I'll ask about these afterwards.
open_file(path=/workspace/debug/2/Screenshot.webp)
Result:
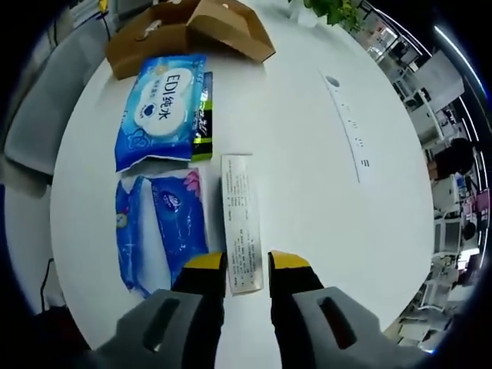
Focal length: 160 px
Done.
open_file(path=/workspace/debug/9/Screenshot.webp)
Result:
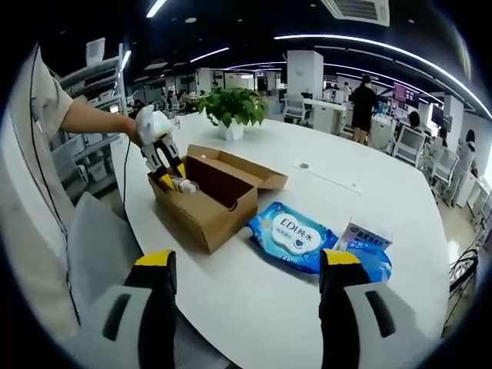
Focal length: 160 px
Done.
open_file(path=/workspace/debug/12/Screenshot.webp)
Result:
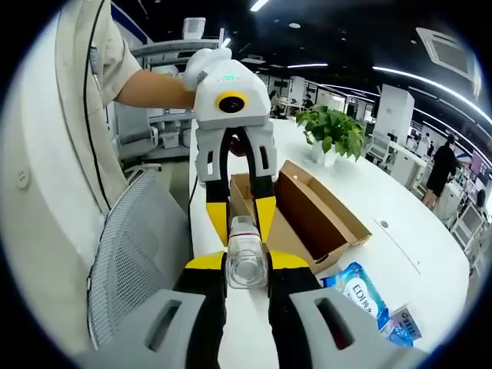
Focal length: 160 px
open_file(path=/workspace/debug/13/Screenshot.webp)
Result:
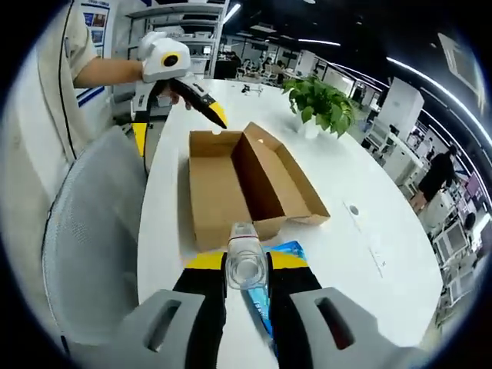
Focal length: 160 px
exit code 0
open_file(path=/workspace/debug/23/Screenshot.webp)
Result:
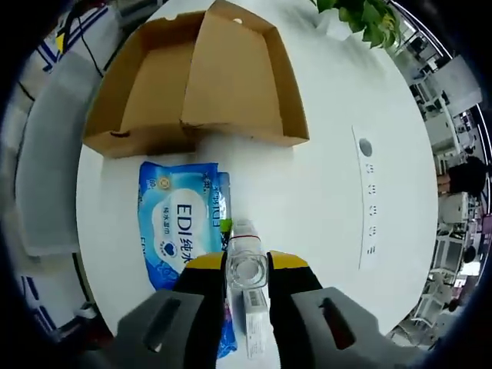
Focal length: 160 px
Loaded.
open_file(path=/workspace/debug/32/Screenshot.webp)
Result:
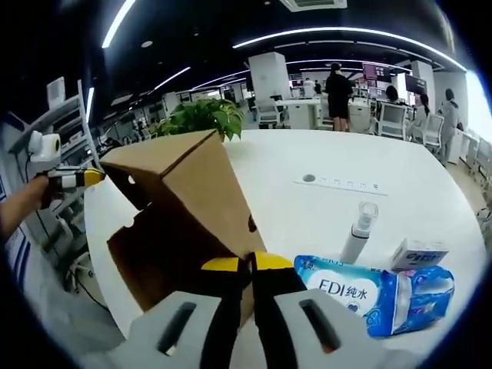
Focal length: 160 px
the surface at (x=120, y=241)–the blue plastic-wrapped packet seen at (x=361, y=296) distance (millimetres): 443
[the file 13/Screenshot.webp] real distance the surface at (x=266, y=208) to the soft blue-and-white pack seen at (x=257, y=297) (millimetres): 177
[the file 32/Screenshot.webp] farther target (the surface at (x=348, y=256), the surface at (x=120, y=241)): surface at (x=120, y=241)
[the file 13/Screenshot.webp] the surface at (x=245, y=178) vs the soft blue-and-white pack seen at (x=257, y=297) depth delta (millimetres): 210
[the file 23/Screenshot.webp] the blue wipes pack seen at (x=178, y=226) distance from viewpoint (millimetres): 173
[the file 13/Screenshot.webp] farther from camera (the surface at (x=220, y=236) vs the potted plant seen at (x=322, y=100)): potted plant seen at (x=322, y=100)
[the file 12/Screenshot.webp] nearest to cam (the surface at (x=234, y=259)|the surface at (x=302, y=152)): surface at (x=234, y=259)
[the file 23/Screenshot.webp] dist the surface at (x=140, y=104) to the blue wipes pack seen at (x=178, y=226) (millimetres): 229
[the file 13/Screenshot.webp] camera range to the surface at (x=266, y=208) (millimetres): 328
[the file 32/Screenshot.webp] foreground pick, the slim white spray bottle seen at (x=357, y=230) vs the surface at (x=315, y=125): slim white spray bottle seen at (x=357, y=230)
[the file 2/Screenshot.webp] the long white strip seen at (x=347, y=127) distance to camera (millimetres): 260
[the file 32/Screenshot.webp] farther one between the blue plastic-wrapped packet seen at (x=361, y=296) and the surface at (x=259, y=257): blue plastic-wrapped packet seen at (x=361, y=296)
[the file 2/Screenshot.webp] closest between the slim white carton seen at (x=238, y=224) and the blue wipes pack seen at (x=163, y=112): slim white carton
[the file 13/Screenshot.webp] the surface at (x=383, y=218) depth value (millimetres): 438
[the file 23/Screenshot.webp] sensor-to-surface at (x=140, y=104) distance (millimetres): 224
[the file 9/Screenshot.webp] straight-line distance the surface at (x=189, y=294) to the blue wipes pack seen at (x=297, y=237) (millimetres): 238
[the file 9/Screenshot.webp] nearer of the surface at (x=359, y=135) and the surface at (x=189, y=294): surface at (x=189, y=294)
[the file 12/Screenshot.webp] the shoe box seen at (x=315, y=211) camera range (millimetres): 341
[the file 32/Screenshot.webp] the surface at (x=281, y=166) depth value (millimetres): 564
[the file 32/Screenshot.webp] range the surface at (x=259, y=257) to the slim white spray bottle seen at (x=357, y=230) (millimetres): 156
